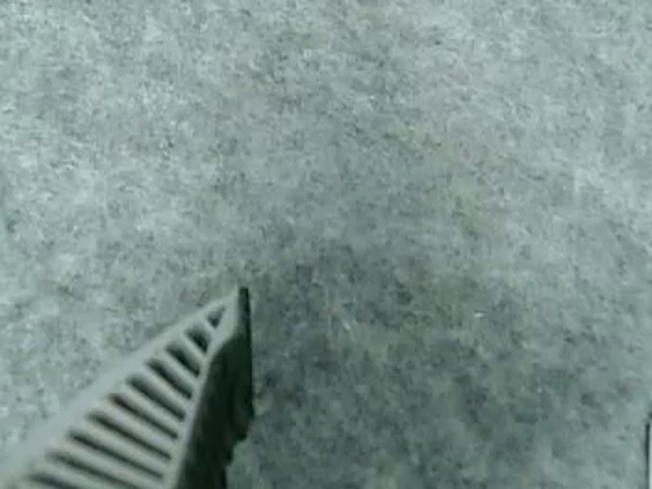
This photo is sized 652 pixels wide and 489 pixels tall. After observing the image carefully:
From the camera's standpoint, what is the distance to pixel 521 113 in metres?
0.209

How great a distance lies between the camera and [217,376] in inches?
4.31

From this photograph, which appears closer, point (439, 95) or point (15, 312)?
point (15, 312)

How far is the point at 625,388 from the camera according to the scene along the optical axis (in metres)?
0.192

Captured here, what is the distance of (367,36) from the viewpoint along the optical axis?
204 mm

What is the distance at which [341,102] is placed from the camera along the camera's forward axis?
0.641 ft

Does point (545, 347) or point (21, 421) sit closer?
point (21, 421)

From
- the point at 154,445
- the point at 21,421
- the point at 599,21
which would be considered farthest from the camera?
the point at 599,21

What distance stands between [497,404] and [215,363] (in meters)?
0.090

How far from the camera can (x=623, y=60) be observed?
8.85 inches

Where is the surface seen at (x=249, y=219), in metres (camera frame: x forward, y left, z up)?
(0.179, 0.016, 0.005)

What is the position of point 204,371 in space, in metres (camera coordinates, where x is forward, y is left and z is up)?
(0.107, 0.015, -0.016)

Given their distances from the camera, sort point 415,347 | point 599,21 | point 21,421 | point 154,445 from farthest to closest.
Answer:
1. point 599,21
2. point 415,347
3. point 21,421
4. point 154,445

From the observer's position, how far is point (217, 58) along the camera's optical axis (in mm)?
190

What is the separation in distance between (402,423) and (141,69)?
9.5 cm

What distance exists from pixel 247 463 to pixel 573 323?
8.1 cm

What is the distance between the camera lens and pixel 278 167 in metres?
0.185

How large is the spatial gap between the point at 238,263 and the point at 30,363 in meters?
0.044

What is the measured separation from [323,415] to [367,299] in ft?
0.087

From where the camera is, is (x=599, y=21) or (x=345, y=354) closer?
(x=345, y=354)

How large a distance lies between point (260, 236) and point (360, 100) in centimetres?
4.3

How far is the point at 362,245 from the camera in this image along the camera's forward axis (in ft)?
0.605

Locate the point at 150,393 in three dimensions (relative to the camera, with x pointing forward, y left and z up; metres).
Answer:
(0.106, 0.022, -0.018)
